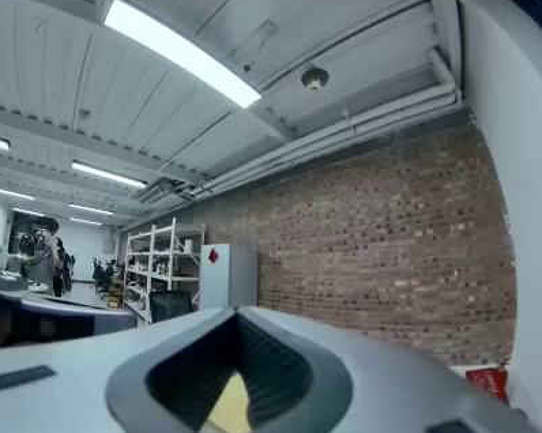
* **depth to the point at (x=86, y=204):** 3946 mm
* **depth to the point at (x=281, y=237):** 2485 mm
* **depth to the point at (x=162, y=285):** 3425 mm
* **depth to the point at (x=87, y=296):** 3866 mm
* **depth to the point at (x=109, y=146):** 2217 mm
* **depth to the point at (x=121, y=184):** 3556 mm
